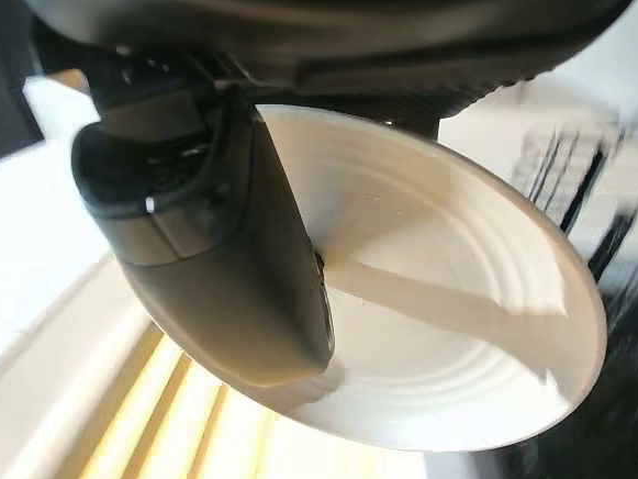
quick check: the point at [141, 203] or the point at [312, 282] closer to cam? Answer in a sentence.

Of the point at [141, 203] and the point at [312, 282], the lower depth value goes to the point at [141, 203].

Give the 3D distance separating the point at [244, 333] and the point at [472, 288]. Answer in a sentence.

The vector from the point at [244, 333] to the point at [472, 288] has a length of 8.4 centimeters.

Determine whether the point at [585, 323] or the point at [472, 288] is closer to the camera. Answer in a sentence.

Checking the point at [585, 323] against the point at [472, 288], the one with less depth is the point at [585, 323].

